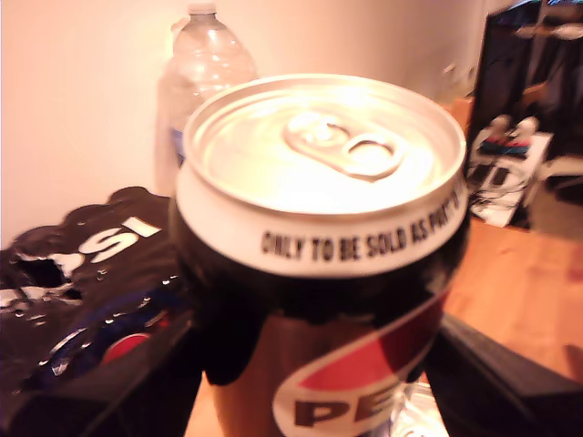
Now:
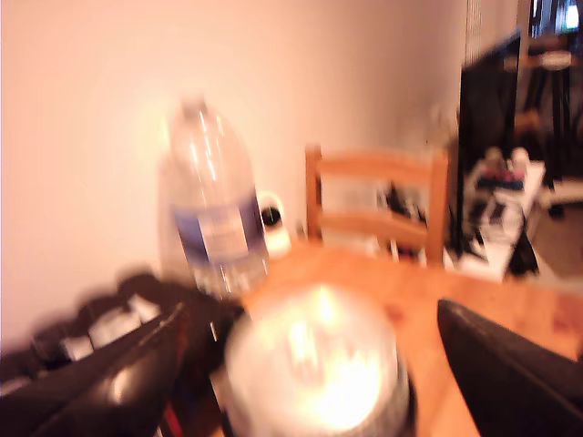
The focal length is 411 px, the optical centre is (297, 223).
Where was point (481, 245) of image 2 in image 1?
[481, 206]
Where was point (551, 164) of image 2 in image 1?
[553, 138]
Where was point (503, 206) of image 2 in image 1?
[506, 171]
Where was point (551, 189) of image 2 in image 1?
[548, 163]
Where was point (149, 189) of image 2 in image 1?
[149, 107]
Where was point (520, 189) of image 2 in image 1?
[524, 157]
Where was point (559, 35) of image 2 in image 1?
[577, 4]
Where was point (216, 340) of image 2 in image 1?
hidden
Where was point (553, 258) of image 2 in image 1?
[547, 230]
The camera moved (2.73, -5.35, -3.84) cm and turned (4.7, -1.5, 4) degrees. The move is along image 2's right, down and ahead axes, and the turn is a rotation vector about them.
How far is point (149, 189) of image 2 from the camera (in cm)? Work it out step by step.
Same point in image 1: (149, 107)
Lens distortion: small
Corrected for the turn = (149, 107) rotated by (-4.7, 1.5, -4) degrees = (157, 153)
Parallax in y = 153 - 189 = -36 px
Pixels from centre = 153 - 223 = -70 px
Depth = (focal length · move down - pixels from centre · move ahead) / parallax = (411 · (-5.35) - (-70) · (-3.84)) / (-36) = (-2198.85 - 268.8) / (-36) = -2467.65 / (-36) = 68.5 cm
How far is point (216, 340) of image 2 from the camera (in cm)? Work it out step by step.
Same point in image 1: hidden, so can't triangulate
Estimated depth ≈ 48.6 cm
